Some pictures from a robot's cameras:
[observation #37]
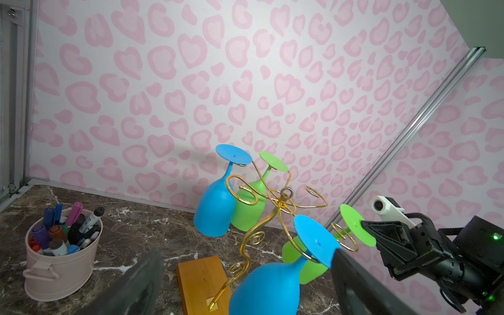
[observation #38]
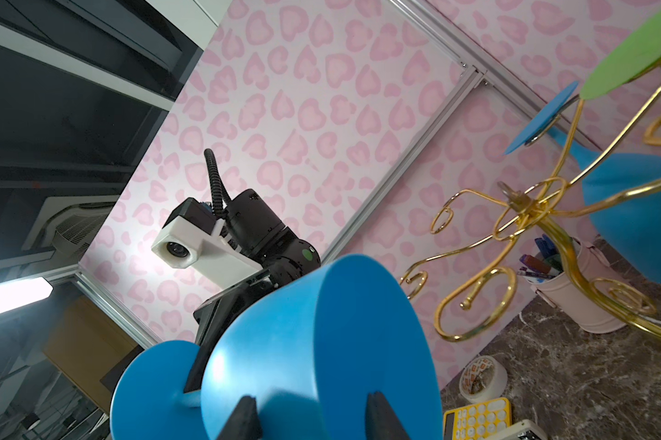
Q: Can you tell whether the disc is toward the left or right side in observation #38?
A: Left
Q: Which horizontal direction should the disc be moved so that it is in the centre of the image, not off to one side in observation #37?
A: Left
